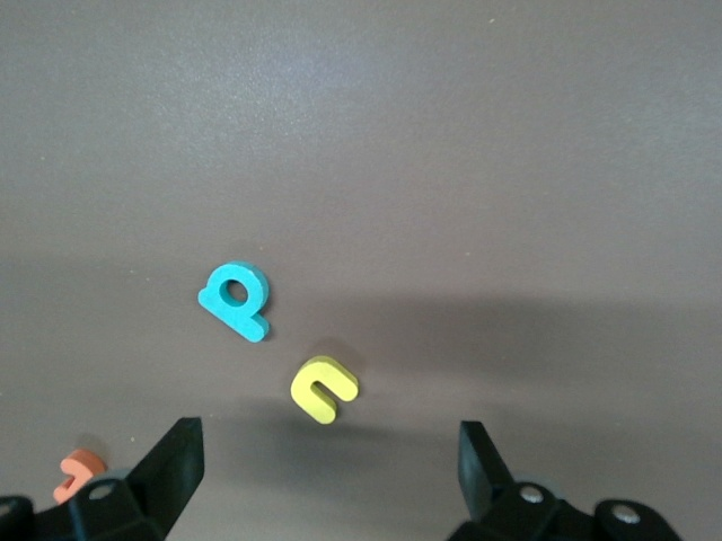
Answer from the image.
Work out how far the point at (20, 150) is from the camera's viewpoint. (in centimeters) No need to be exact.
Roughly 18 centimeters from the viewpoint.

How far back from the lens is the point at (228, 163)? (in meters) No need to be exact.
About 0.18 meters from the camera.

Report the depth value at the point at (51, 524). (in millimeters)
It's about 101 millimeters away.

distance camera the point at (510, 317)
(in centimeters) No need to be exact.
Around 18 centimeters.

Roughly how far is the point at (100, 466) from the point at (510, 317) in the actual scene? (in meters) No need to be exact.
About 0.20 meters, straight-line.

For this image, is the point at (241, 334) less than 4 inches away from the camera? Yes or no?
No.

